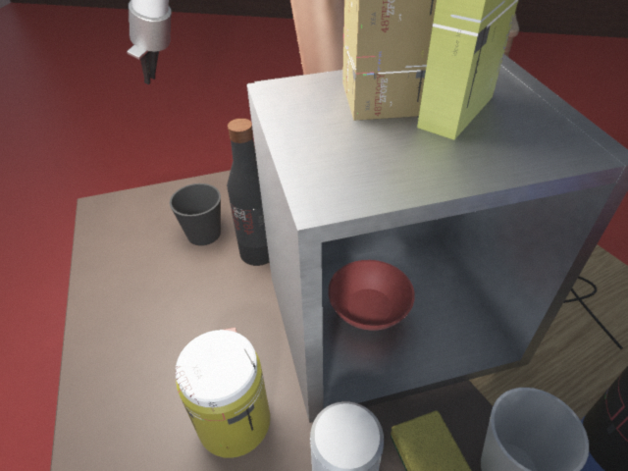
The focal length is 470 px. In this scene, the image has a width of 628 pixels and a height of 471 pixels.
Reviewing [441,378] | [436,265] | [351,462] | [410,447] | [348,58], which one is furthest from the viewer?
[436,265]

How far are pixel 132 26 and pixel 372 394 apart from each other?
72.9 cm

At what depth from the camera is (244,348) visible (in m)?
0.476

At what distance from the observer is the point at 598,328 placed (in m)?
0.641

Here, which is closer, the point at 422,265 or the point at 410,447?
the point at 410,447

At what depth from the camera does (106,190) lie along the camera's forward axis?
6.234 feet

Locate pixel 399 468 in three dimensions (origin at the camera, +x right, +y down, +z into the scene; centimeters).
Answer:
(9.4, 25.5, 51.9)

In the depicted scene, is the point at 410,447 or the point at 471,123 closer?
the point at 471,123

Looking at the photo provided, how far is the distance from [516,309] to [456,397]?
129 mm

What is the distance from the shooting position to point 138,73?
8.653 feet

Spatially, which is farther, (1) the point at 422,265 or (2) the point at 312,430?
(1) the point at 422,265

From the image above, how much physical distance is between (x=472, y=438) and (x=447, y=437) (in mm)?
43

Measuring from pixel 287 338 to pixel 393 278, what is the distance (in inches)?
6.63

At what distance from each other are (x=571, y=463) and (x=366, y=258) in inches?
14.34

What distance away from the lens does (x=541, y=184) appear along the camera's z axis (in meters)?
0.371

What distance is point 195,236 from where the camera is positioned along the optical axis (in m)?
0.748

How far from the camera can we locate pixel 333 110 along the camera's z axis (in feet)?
1.484

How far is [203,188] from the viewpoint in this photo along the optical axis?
76.4 cm

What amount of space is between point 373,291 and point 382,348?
3.51 inches

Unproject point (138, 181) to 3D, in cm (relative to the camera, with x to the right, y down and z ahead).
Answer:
(-71.7, -22.3, 194.1)

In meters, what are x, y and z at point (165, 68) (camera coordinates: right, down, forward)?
(-0.838, -0.943, 2.674)

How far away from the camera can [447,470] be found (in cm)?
49.3

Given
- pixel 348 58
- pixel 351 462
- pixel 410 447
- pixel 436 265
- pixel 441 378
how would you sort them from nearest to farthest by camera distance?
1. pixel 351 462
2. pixel 348 58
3. pixel 410 447
4. pixel 441 378
5. pixel 436 265
